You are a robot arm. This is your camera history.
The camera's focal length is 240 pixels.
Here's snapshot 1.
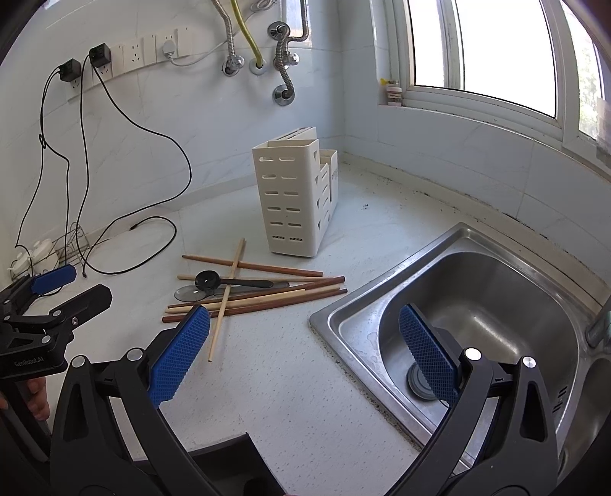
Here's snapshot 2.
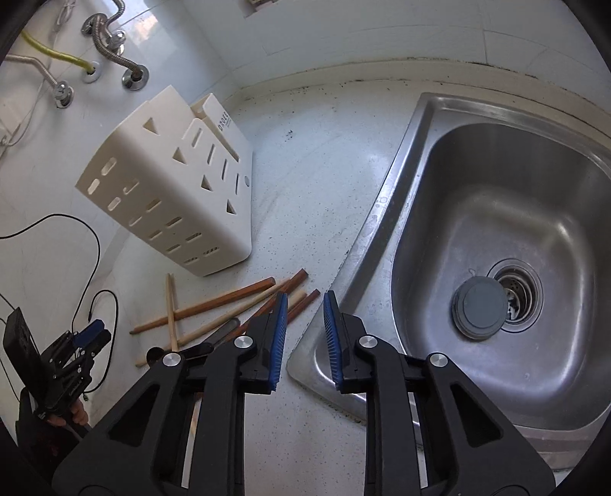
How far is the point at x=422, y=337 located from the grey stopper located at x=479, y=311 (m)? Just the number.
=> 0.083
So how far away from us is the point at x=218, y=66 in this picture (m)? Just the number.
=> 0.457
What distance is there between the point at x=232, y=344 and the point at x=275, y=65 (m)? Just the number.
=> 0.558
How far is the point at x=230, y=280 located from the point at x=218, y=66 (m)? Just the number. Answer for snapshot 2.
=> 0.569
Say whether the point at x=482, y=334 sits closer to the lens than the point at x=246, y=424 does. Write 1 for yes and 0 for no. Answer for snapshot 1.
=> 0
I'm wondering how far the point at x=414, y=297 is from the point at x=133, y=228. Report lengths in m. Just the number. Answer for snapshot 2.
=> 0.306
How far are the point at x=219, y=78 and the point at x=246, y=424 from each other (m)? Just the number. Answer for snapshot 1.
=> 0.669
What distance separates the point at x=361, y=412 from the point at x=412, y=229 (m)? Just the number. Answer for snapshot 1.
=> 0.333
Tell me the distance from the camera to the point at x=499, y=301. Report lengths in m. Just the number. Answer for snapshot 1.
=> 0.327
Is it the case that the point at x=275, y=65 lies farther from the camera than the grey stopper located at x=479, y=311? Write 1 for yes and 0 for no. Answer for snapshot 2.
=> 1
